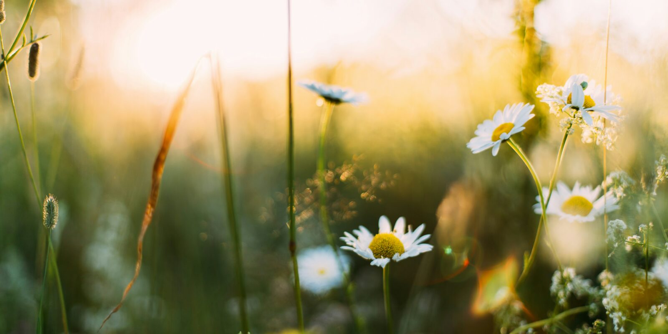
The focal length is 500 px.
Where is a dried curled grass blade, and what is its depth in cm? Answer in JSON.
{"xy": [155, 185], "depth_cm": 22.7}
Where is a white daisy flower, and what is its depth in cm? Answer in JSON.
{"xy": [387, 242], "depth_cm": 25.1}
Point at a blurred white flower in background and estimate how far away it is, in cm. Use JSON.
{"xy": [320, 269], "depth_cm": 45.6}
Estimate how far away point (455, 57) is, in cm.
49.1
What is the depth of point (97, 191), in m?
0.566
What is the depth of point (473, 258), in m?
0.442
